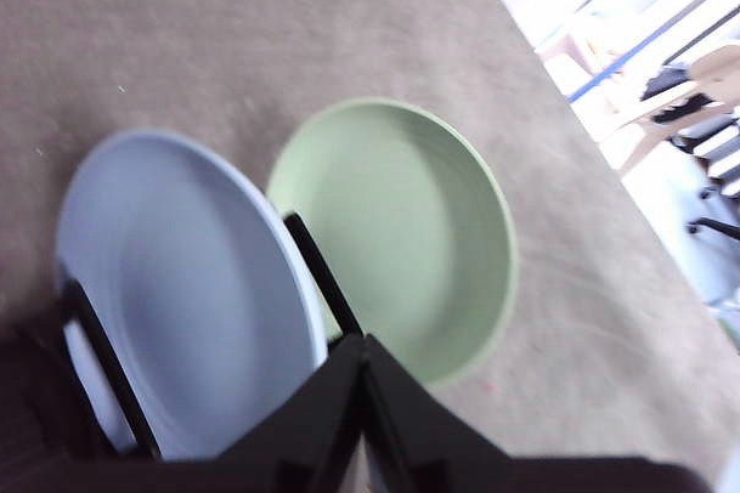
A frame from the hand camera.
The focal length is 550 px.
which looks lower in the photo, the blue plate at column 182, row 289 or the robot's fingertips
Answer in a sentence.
The robot's fingertips are lower in the photo.

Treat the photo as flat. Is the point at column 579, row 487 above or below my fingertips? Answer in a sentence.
The point at column 579, row 487 appears below the fingertips in the photo.

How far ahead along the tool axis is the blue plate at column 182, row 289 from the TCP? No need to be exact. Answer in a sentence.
Along the tool axis, the blue plate at column 182, row 289 sits beyond the tool tip by 7 in.

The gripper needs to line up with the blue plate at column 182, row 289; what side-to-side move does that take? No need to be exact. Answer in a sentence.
Centering the tool tip on the blue plate at column 182, row 289 calls for a sideways translation of 4 in to the left.

